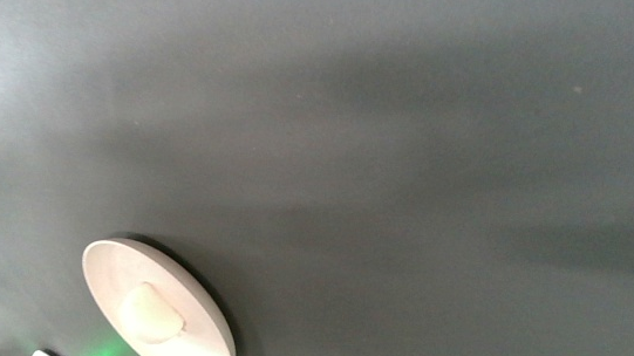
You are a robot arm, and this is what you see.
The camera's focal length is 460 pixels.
Q1. Would a 4.1 cm slot accommodate the bun widthwise? Return JSON.
A1. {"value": false}

Q2. How far does the bun near x=151, y=314 sit from the plate near x=200, y=346? I need it in cm. Return JSON.
A2. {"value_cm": 6.5}

